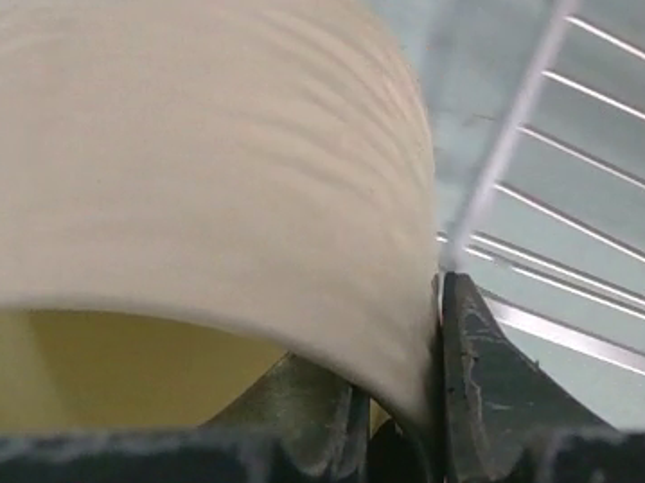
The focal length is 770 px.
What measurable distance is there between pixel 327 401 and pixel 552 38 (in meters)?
0.220

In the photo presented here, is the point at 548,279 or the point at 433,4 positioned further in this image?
the point at 548,279

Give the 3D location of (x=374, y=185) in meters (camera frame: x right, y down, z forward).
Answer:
(0.008, -0.008, 0.111)

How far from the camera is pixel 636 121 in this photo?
348 mm

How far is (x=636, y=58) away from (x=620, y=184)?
6.0cm

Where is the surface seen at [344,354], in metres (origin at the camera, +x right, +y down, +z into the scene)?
(0.003, 0.013, 0.091)

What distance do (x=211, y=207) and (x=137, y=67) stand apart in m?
0.026

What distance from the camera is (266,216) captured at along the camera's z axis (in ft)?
0.315

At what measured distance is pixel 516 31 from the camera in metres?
0.332

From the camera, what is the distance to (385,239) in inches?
4.24

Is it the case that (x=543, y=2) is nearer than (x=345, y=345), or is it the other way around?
(x=345, y=345)

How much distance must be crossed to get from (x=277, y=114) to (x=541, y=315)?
0.929 feet

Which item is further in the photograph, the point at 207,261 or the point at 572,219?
the point at 572,219

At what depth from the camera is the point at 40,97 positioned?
0.339 ft

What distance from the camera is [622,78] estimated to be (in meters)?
0.342

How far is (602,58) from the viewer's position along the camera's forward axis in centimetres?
33.9

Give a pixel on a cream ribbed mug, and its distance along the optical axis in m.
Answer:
(115,140), 0.098 m

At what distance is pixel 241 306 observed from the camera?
0.288 feet
